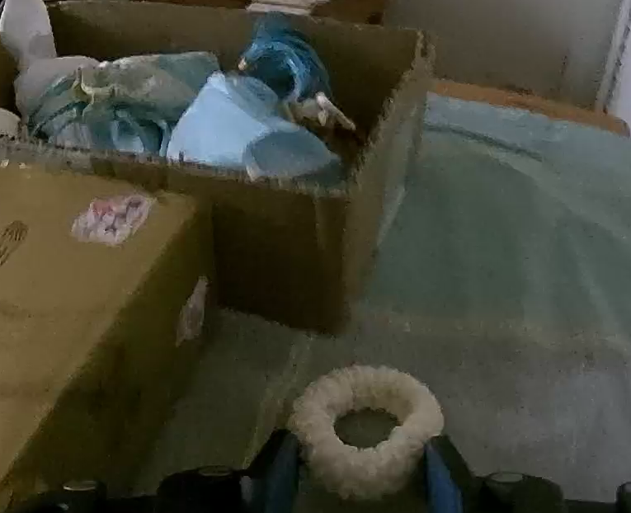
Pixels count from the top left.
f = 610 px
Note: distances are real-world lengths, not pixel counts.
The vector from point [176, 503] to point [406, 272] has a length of sixteen centimetres.
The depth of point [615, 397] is nineteen centimetres.
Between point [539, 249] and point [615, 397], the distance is eight centimetres.
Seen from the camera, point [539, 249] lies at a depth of twenty-five centimetres.
